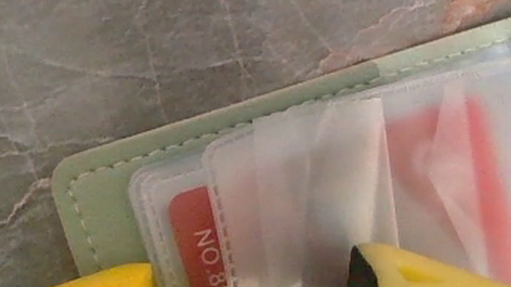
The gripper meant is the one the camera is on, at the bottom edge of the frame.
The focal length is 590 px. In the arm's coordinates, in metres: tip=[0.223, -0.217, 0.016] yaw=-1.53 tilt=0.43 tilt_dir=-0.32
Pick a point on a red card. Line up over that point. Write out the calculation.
Red card: pixel (199, 256)
Where the gripper would land: (250, 266)
Error right in the image ~ -0.009 m
Error up in the image ~ 0.001 m
Image right, in the arm's axes = (cos(yaw), sin(yaw)) = (cos(-1.53), sin(-1.53)) = (0.041, -0.999)
Image up, in the arm's axes = (-sin(yaw), cos(yaw)) = (0.999, 0.041)
Move = error right * image right + error up * image up = -0.009 * (0.041, -0.999) + 0.001 * (0.999, 0.041) = (0.001, 0.009) m
New position = tip + move = (0.223, -0.217) + (0.001, 0.009) = (0.224, -0.208) m
Distance to move = sqrt(0.001**2 + 0.009**2) = 0.009 m
Lined up before moving (within 0.02 m)? 0.009 < 0.02, so yes
